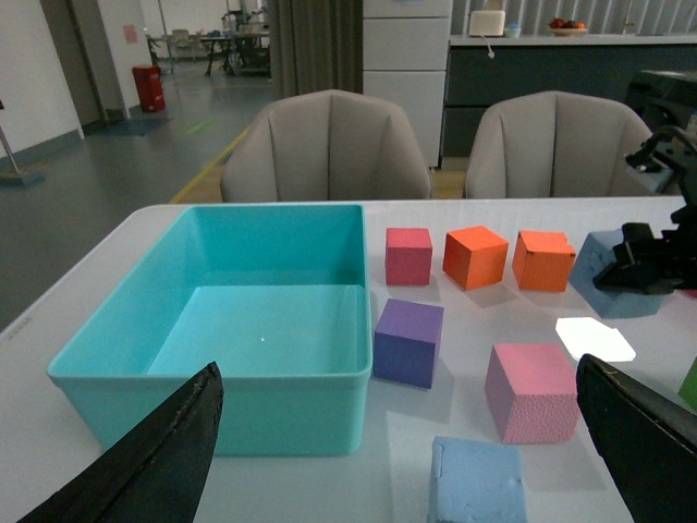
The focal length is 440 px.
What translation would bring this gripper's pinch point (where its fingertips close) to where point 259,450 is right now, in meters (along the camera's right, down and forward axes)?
(-0.082, 0.129, 0.256)

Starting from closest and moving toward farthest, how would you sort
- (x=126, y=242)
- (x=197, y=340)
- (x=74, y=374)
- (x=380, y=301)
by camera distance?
(x=74, y=374), (x=197, y=340), (x=380, y=301), (x=126, y=242)

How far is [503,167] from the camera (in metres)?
1.038

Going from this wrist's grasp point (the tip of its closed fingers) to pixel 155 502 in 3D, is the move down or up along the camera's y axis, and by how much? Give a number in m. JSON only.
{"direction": "down", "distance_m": 0.018}

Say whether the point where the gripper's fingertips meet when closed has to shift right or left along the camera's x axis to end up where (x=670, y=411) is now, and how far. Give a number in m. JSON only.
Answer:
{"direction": "right", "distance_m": 0.049}

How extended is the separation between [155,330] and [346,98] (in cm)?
79.0

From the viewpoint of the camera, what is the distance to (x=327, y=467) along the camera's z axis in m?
0.359

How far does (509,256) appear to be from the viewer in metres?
0.665

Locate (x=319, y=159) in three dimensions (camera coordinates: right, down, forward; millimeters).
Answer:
(-72, -269, 1083)

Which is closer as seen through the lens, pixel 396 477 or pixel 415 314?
pixel 396 477

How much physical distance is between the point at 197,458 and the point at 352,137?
1.032 m

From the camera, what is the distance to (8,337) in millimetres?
525

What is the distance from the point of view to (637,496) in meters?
0.082

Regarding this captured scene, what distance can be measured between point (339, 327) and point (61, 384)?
287 mm

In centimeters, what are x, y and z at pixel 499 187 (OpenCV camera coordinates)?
(35.8, -18.9, 102.9)

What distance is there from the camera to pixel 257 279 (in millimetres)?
615

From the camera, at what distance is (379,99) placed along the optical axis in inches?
42.02

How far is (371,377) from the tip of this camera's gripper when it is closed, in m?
0.354

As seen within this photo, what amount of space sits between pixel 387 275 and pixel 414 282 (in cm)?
3.9

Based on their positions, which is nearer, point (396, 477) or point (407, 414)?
point (396, 477)

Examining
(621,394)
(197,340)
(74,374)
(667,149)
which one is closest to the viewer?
(621,394)

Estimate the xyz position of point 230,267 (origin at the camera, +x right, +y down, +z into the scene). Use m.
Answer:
(-0.171, 0.000, 0.628)

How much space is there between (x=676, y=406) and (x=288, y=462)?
0.335 metres

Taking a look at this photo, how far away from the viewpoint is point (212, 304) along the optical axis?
22.30 inches

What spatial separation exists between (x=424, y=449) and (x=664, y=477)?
0.319 metres

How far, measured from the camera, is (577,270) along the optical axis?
44.1 cm

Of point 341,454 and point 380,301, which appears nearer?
point 341,454
